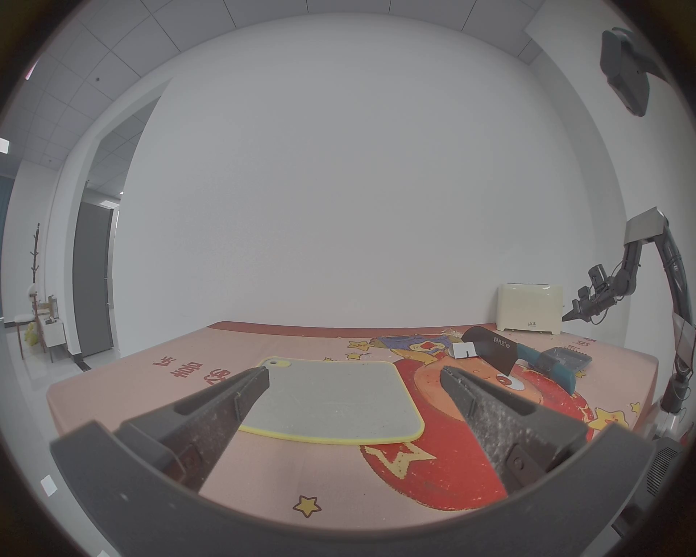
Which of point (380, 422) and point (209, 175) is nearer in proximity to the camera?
point (380, 422)

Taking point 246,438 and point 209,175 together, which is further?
point 209,175

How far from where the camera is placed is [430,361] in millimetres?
357

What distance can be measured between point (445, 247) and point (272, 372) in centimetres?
63.8

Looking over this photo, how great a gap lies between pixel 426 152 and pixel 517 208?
1.528 feet

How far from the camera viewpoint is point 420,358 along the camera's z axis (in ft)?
1.221

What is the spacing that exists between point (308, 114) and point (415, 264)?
73.4 cm

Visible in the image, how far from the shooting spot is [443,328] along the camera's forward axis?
23.32 inches

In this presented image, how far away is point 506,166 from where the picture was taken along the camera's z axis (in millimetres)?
618

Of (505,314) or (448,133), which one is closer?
(505,314)

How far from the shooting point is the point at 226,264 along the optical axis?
610mm

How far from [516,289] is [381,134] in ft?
2.418

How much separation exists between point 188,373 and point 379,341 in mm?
438

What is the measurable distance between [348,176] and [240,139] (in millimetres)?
495

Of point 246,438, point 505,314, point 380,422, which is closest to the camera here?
point 246,438

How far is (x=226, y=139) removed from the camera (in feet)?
1.958

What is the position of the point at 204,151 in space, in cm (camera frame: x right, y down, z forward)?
(-63.5, -55.6, 59.6)

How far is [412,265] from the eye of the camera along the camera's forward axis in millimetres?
621

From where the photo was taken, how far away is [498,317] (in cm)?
53.3

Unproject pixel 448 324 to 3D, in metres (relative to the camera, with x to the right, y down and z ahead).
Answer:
(0.352, 0.162, 0.623)

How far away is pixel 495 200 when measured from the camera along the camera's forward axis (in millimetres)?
622

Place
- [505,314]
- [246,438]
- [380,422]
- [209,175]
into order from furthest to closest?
[209,175]
[505,314]
[380,422]
[246,438]

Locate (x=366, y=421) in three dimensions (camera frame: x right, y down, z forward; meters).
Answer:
(0.019, 0.169, 0.191)
